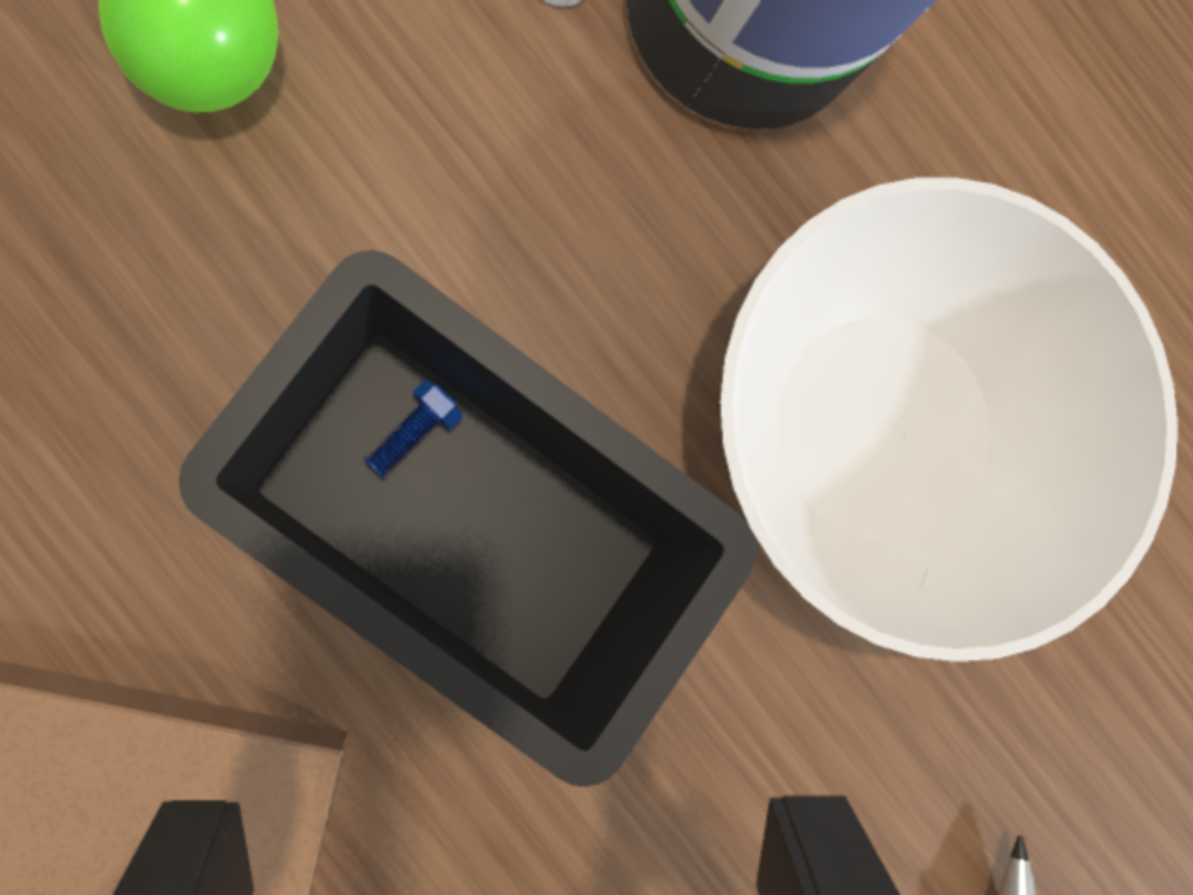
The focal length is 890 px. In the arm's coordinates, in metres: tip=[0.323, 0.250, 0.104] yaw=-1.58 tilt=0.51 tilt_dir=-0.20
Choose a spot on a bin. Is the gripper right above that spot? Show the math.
Bin: pixel (472, 519)
Where the gripper would land: (459, 691)
Offset right in the picture ~ 0.004 m
Offset up in the picture ~ 0.046 m
Picture right, in the arm's axes = (cos(yaw), sin(yaw)) = (cos(-1.58), sin(-1.58)) = (-0.009, -1.000)
Picture up, in the arm's axes = (-sin(yaw), cos(yaw)) = (1.000, -0.009)
Move = offset right * picture right + offset up * picture up = 0.004 * (-0.009, -1.000) + 0.046 * (1.000, -0.009) = (0.046, -0.004) m
Target = tip + move = (0.323, 0.250) + (0.046, -0.004) = (0.369, 0.246) m
Length of the move = sqrt(0.046**2 + (-0.004)**2) = 0.046 m
Lined up (within 0.02 m)? 0.046 >= 0.02, so no
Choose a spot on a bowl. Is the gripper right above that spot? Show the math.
Bowl: pixel (949, 418)
Where the gripper would land: (459, 691)
Offset right in the picture ~ 0.143 m
Offset up in the picture ~ 0.075 m
Picture right, in the arm's axes = (cos(yaw), sin(yaw)) = (cos(-1.58), sin(-1.58)) = (-0.009, -1.000)
Picture up, in the arm's axes = (-sin(yaw), cos(yaw)) = (1.000, -0.009)
Move = offset right * picture right + offset up * picture up = 0.143 * (-0.009, -1.000) + 0.075 * (1.000, -0.009) = (0.074, -0.144) m
Target = tip + move = (0.323, 0.250) + (0.074, -0.144) = (0.397, 0.106) m
Length of the move = sqrt(0.074**2 + (-0.144)**2) = 0.162 m
Lined up (within 0.02 m)? 0.162 >= 0.02, so no
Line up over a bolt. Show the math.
Bolt: pixel (416, 426)
Where the gripper would land: (459, 691)
Offset right in the picture ~ -0.012 m
Offset up in the picture ~ 0.071 m
Picture right, in the arm's axes = (cos(yaw), sin(yaw)) = (cos(-1.58), sin(-1.58)) = (-0.009, -1.000)
Picture up, in the arm's axes = (-sin(yaw), cos(yaw)) = (1.000, -0.009)
Move = offset right * picture right + offset up * picture up = -0.012 * (-0.009, -1.000) + 0.071 * (1.000, -0.009) = (0.071, 0.011) m
Target = tip + move = (0.323, 0.250) + (0.071, 0.011) = (0.394, 0.261) m
Length of the move = sqrt(0.071**2 + 0.011**2) = 0.072 m
Already lined up (within 0.02 m)? 0.072 >= 0.02, so no
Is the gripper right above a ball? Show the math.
Ball: pixel (192, 49)
Where the gripper would land: (459, 691)
Offset right in the picture ~ -0.064 m
Offset up in the picture ~ 0.158 m
Picture right, in the arm's axes = (cos(yaw), sin(yaw)) = (cos(-1.58), sin(-1.58)) = (-0.009, -1.000)
Picture up, in the arm's axes = (-sin(yaw), cos(yaw)) = (1.000, -0.009)
Move = offset right * picture right + offset up * picture up = -0.064 * (-0.009, -1.000) + 0.158 * (1.000, -0.009) = (0.159, 0.063) m
Target = tip + move = (0.323, 0.250) + (0.159, 0.063) = (0.482, 0.313) m
Length of the move = sqrt(0.159**2 + 0.063**2) = 0.171 m
Lined up (within 0.02 m)? 0.171 >= 0.02, so no
